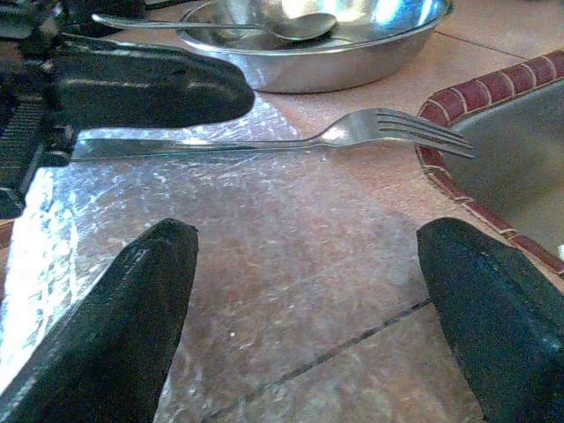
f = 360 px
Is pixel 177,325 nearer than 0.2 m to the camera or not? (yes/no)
Yes
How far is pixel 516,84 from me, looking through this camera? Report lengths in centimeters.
20.8 cm
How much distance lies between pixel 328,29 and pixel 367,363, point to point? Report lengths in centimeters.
24.7 cm
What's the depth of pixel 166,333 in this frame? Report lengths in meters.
0.076 m
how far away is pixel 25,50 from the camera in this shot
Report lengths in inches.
4.3 in
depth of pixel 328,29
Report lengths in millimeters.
264 mm
